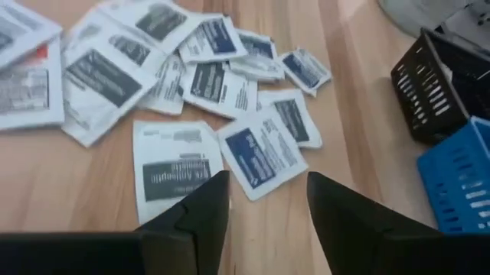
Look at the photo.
Operator: Vertically, in the tool's frame, how far is it from the tool tip's line to the black bin at pixel (435,82)? Use inches. Digits only. Use signs: + is up.
Robot: 0.9
Operator: Tool tip moves 10 inches along its heading. Still short of the black bin at pixel (435,82) afterwards?
Robot: No
Operator: Is the black bin at pixel (435,82) left or right of the robot hand?
Robot: right
